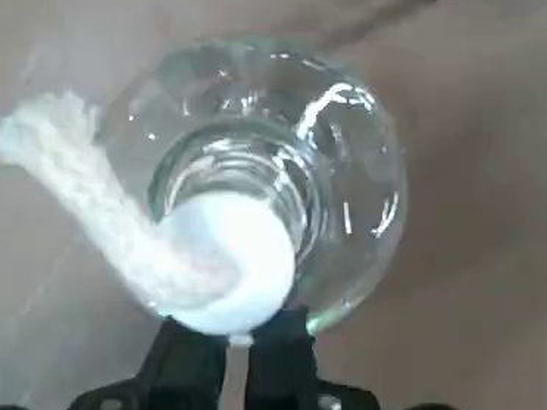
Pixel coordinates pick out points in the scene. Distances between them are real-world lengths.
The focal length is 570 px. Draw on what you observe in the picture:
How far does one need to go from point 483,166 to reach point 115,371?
14.1 centimetres

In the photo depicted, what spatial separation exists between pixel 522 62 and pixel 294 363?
0.117 metres

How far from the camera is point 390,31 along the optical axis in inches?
6.77

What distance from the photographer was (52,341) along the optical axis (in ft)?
0.658

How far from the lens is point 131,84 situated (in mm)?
178

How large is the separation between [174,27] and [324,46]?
47 millimetres

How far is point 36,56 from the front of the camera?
179 millimetres

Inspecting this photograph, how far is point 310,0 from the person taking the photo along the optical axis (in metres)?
0.171

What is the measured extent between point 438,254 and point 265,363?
88 mm

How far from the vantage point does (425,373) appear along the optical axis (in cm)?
19.7

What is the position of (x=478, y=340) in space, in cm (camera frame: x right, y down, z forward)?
(6.9, 4.5, 19.3)

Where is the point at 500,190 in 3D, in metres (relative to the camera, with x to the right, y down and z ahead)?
(0.073, -0.005, 0.181)

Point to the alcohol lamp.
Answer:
(277, 171)

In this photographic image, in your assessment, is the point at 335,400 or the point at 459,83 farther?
the point at 459,83

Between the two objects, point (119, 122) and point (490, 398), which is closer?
point (119, 122)

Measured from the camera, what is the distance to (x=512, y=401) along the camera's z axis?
198 mm

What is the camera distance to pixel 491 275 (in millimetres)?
188

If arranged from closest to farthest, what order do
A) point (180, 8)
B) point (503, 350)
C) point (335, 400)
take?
1. point (335, 400)
2. point (180, 8)
3. point (503, 350)
